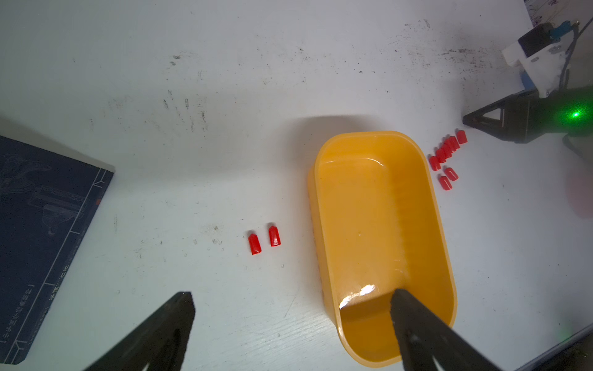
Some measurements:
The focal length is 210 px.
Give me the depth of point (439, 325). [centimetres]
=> 7.0cm.
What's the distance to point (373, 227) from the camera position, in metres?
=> 0.317m.
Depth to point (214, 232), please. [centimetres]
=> 26.1cm.
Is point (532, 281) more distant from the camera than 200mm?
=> Yes.
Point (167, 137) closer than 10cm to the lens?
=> No.
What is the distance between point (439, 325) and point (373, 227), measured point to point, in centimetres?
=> 25.8cm.
